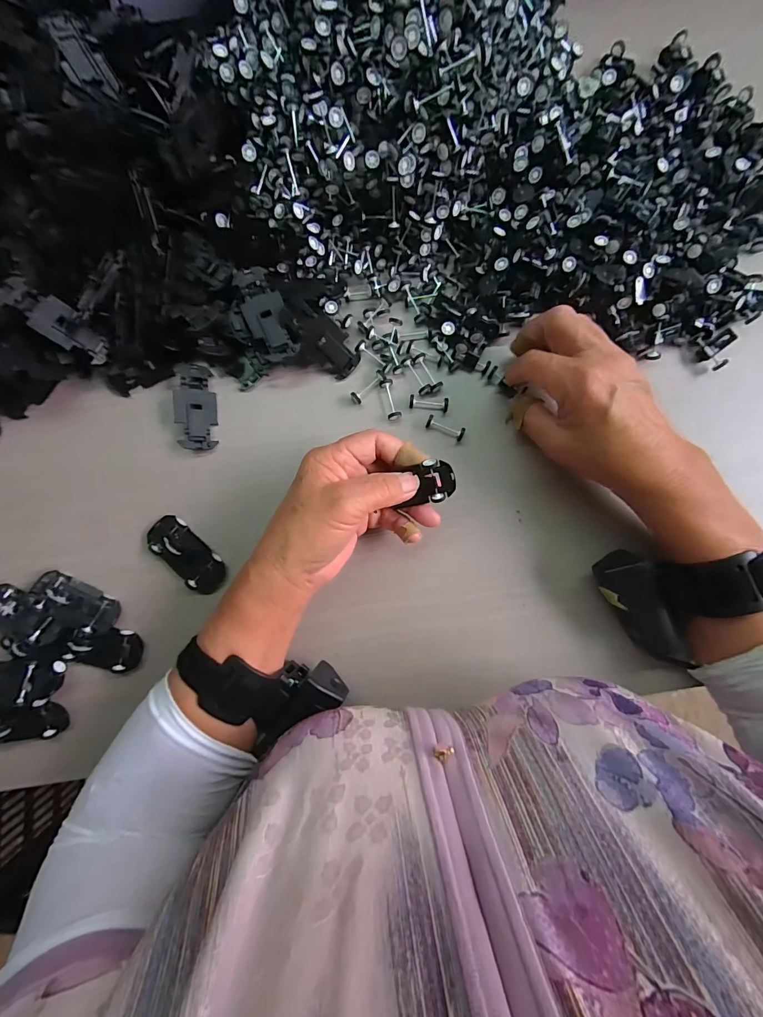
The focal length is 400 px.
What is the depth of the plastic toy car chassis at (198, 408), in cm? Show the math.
Edges: (191, 365), (198, 452)
Actual size ≈ 6.7 cm
Apparent size = √((198 - 191)² + (452 - 365)²) = 87 px
Distance from the camera = focal length · actual size / apparent size = 400 · 6.7 / 87 = 30.8 cm
